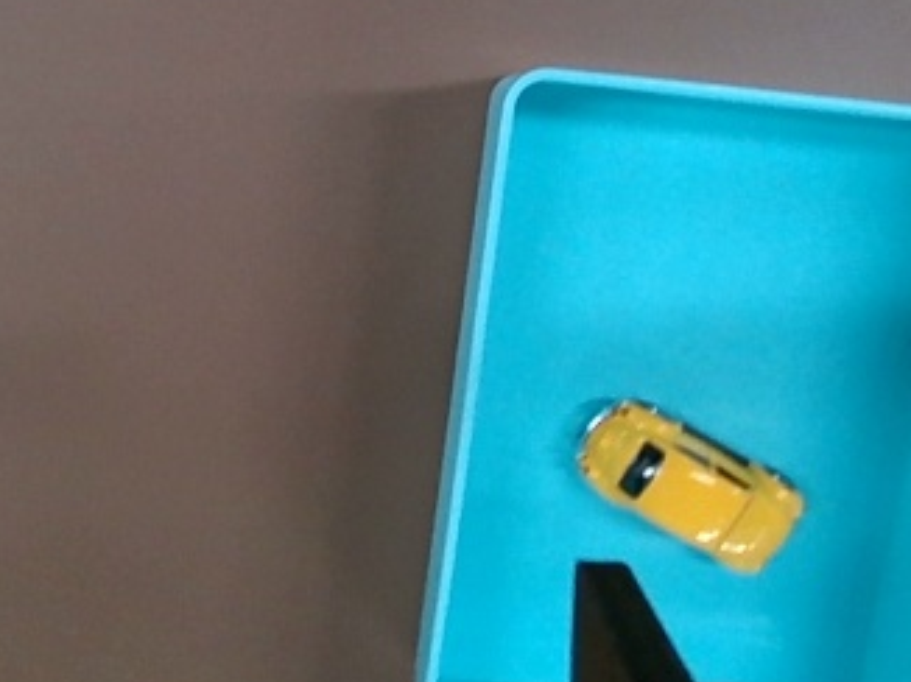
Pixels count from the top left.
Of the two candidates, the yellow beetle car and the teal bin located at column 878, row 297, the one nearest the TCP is the yellow beetle car.
